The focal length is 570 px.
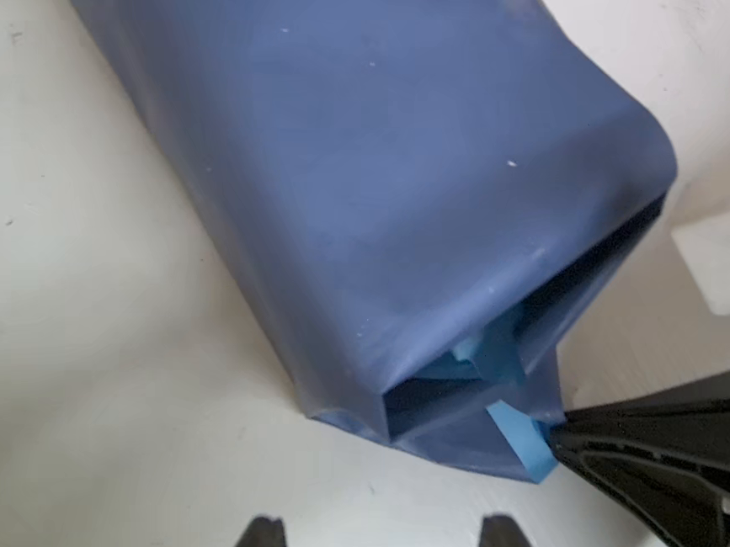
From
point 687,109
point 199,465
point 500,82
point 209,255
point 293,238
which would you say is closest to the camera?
point 293,238

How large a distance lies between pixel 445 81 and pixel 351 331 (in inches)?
3.11

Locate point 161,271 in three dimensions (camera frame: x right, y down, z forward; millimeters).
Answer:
(-75, -1, 211)

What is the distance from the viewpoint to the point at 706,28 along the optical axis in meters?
0.351

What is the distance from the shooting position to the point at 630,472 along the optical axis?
21.7 centimetres

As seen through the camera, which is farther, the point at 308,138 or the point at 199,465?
the point at 199,465

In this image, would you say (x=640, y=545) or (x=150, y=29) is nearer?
(x=150, y=29)

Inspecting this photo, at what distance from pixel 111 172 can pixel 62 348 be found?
6.3cm

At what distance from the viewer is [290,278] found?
156 millimetres

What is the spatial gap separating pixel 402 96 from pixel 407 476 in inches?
5.17

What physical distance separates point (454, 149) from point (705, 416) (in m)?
0.123

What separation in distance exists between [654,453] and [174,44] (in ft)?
0.659

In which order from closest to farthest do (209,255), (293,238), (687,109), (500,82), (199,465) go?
(293,238) → (500,82) → (199,465) → (209,255) → (687,109)

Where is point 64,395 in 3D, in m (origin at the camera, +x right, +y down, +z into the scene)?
(-0.098, 0.037, 0.191)

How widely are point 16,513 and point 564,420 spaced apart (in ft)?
0.631

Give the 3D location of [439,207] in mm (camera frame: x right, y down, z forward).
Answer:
(22, -18, 161)

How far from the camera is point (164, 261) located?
21.3 cm

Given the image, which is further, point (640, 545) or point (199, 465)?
point (640, 545)

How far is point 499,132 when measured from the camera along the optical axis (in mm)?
171

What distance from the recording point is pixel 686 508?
0.672 feet

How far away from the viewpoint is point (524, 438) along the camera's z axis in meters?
0.227

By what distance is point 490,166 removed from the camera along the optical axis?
16.7 centimetres

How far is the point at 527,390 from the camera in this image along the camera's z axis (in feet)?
0.728
